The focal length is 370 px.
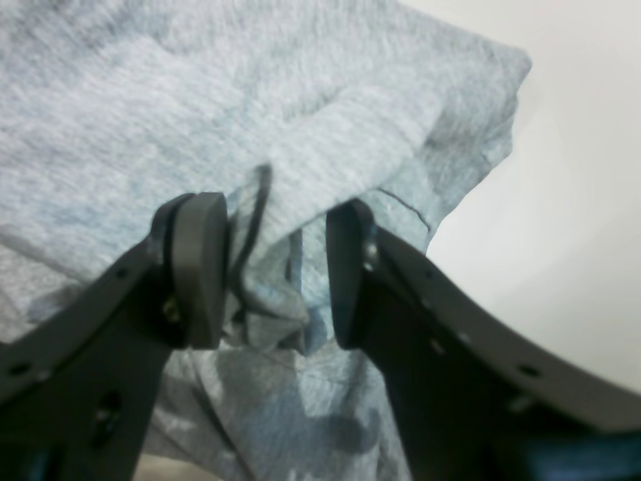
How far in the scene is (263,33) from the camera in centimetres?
15.4

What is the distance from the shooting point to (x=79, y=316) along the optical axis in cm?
6.4

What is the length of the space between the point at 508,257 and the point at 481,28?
13.1 centimetres

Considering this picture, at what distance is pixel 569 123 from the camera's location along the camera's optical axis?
237mm

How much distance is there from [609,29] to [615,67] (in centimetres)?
2.4

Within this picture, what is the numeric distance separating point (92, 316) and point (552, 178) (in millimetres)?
258

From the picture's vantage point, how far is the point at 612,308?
269 millimetres

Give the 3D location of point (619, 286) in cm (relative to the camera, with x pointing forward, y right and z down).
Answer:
(27.0, 21.0, 3.3)

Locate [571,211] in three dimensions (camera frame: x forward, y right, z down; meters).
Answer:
(0.245, 0.161, -0.019)

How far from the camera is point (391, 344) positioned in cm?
8.1

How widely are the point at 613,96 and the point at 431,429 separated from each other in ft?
0.918

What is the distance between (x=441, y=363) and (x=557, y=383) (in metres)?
0.017

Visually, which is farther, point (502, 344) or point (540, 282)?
point (540, 282)

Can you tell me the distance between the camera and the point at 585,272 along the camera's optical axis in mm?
255

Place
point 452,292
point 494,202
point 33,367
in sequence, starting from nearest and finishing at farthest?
point 33,367 → point 452,292 → point 494,202

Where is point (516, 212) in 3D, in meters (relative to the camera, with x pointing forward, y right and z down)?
(0.228, 0.117, -0.017)

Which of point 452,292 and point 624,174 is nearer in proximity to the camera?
point 452,292

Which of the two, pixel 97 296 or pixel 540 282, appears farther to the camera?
pixel 540 282

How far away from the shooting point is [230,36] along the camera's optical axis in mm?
151

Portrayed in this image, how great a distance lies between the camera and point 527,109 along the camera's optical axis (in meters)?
0.223

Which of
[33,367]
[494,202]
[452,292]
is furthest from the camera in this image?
[494,202]

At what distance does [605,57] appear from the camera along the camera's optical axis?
0.244 meters

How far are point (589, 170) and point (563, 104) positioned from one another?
48 mm
